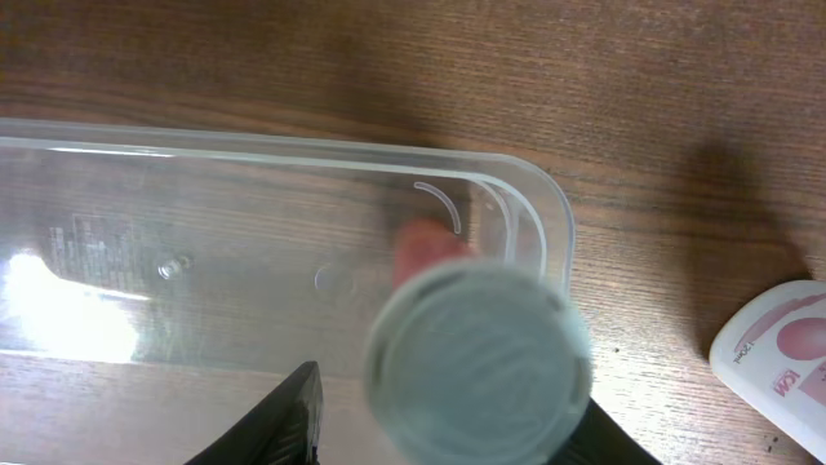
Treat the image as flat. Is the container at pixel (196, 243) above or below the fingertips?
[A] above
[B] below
A
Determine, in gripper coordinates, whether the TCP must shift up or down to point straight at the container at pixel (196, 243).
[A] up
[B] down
B
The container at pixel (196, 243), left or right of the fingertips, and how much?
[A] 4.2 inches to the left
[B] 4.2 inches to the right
A
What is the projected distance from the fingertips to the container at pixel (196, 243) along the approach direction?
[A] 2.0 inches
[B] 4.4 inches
B
